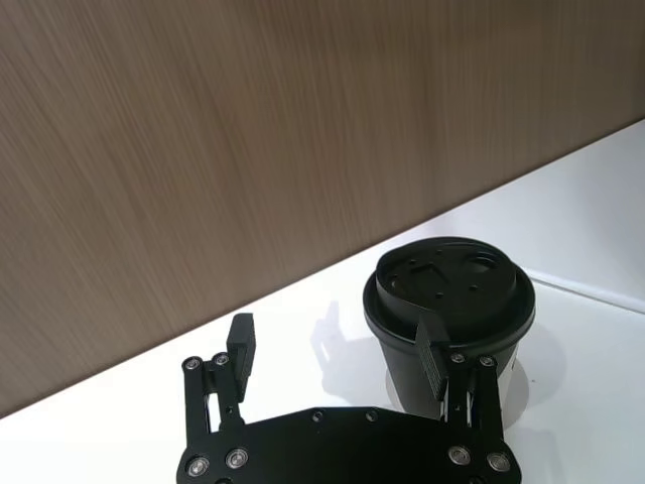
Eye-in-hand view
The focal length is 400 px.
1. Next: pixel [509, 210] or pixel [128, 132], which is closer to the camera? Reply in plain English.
That would be pixel [128, 132].
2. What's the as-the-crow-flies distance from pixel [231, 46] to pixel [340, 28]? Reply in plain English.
Roughly 3.6 inches.
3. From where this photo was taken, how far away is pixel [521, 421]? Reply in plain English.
9.6 inches.
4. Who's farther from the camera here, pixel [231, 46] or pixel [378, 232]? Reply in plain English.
Pixel [378, 232] is further away.
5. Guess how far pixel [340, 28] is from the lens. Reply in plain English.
It's 12.4 inches away.
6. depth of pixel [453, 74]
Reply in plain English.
I'd estimate 15.1 inches.
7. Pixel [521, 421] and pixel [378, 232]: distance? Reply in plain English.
Around 9.2 inches.
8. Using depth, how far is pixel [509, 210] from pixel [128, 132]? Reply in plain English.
Roughly 15.2 inches.
